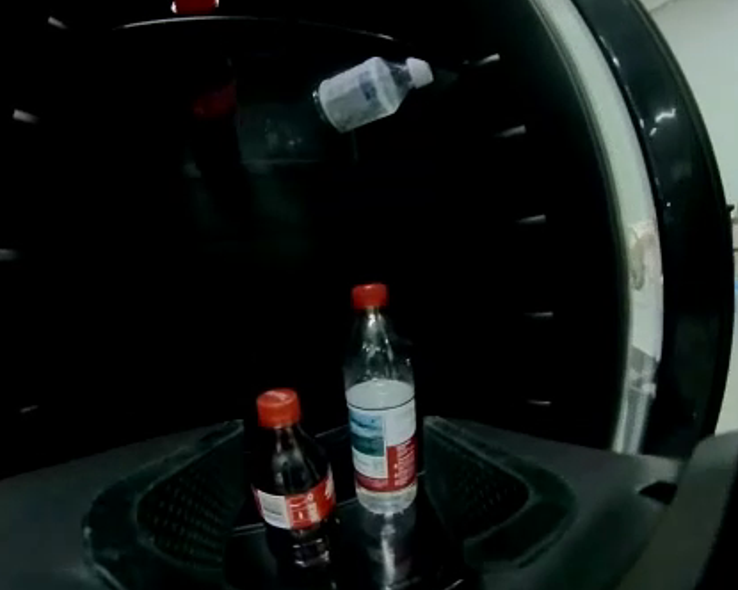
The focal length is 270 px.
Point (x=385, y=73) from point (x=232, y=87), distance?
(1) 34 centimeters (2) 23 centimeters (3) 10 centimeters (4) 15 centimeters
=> 4
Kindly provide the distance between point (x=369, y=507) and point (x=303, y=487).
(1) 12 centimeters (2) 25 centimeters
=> 1
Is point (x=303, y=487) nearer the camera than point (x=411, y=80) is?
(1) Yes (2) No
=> 1
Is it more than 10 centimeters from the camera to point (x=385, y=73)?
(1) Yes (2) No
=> 1
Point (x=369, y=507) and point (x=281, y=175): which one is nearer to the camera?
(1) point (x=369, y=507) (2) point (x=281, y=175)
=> 1
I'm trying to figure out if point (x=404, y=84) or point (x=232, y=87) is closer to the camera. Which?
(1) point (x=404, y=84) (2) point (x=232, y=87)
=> 2
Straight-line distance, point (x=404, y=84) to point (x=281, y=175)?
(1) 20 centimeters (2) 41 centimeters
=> 1
